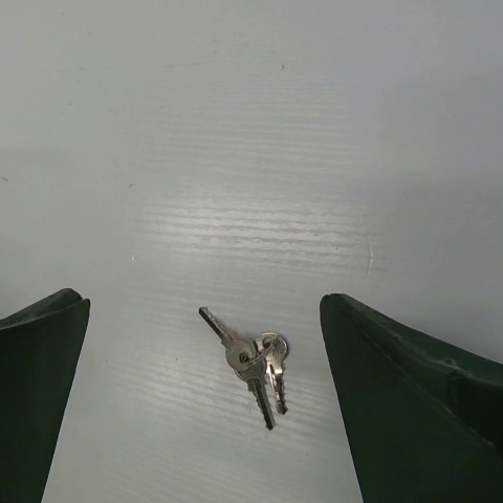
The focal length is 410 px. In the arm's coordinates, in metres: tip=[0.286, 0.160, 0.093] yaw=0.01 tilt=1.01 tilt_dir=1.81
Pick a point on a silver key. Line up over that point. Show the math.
Silver key: pixel (268, 341)
Where the gripper would land: (257, 296)
Offset right in the picture ≈ 0.007 m
Offset up in the picture ≈ -0.024 m
Picture right, in the arm's axes = (cos(yaw), sin(yaw)) = (cos(0.01), sin(0.01)) = (1.000, 0.010)
Picture up, in the arm's axes = (-sin(yaw), cos(yaw)) = (-0.010, 1.000)
Move = offset right × picture right + offset up × picture up = 0.007 × (1.000, 0.010) + (-0.024) × (-0.010, 1.000) = (0.007, -0.024) m
New position = tip + move = (0.286, 0.160) + (0.007, -0.024) = (0.293, 0.136) m
Distance to move = √(0.007² + (-0.024)²) = 0.025 m
Lined up already (within 0.02 m)? 0.025 ≥ 0.02, so no
